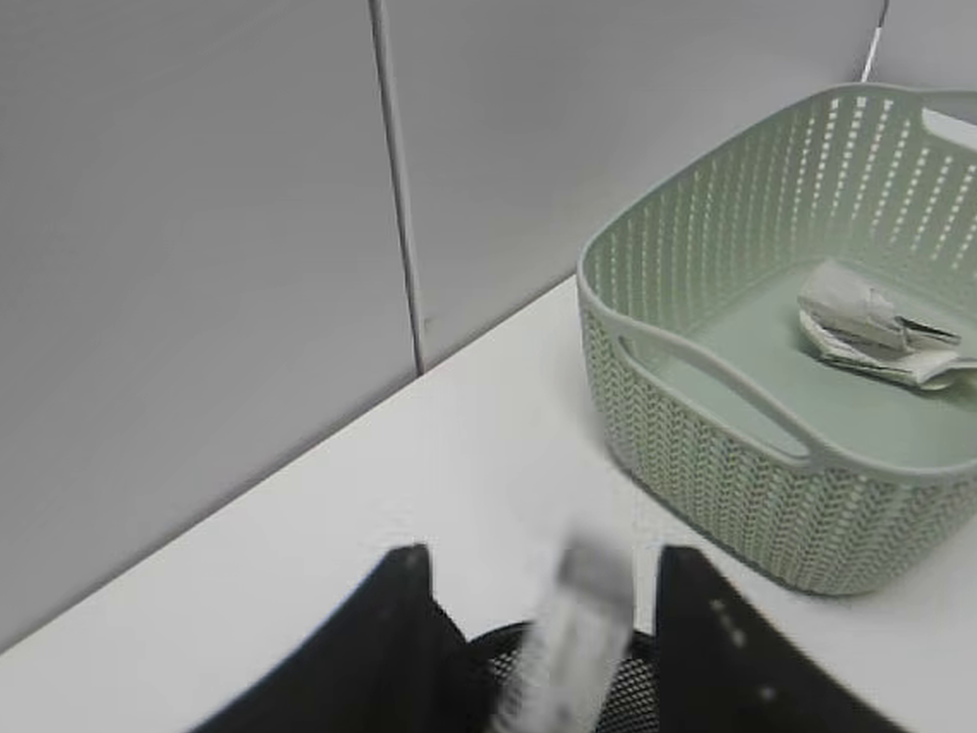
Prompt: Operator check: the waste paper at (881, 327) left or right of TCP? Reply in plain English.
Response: Right, no doubt.

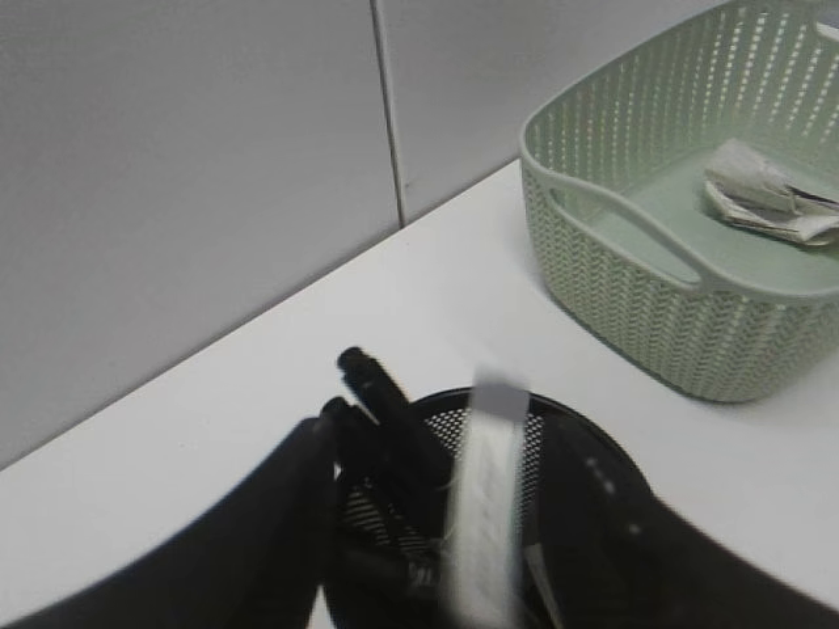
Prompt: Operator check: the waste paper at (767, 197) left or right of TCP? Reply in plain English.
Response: Right, no doubt.

